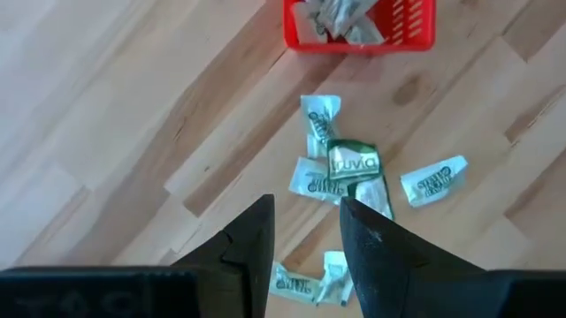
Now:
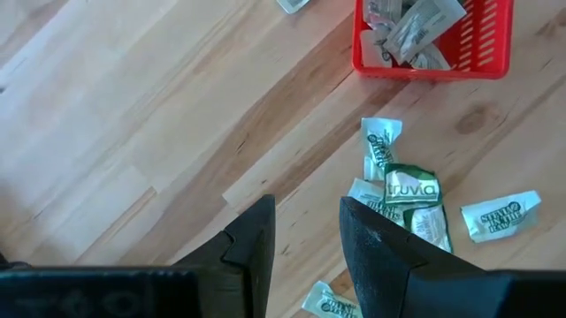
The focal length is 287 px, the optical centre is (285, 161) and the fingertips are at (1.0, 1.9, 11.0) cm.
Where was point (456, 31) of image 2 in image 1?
[388, 1]
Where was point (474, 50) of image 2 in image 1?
[405, 21]
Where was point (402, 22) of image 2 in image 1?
out of view
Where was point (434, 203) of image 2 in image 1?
[376, 175]
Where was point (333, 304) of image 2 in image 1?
[287, 281]
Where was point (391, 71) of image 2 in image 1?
[325, 47]
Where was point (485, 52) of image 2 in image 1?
[415, 23]
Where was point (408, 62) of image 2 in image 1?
[342, 36]
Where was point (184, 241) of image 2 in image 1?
[129, 238]
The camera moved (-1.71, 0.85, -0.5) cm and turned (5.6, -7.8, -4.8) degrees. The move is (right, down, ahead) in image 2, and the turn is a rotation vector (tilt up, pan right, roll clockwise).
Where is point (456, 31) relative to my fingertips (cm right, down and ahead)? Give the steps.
Match in image 1: (388, 1)
Lens distortion: small, but the parallax is too slight for a reliable depth
Depth ~ 26.2 cm
Right of the camera ~ 15.9 cm
Down from the camera ~ -12.1 cm
Offset = (right, down, depth) - fingertips = (15.9, -12.1, 26.2) - (1.0, 1.9, 11.0) = (14.9, -14.0, 15.2) cm
If I closed now, would that point be between the fingertips? no
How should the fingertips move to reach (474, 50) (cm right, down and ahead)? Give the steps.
Match in image 1: (405, 21)
Lens distortion: small, but the parallax is too slight for a reliable depth
Depth ~ 24.2 cm
Right of the camera ~ 16.2 cm
Down from the camera ~ -9.5 cm
Offset = (right, down, depth) - fingertips = (16.2, -9.5, 24.2) - (1.0, 1.9, 11.0) = (15.2, -11.4, 13.2) cm
If I closed now, would that point be between the fingertips? no
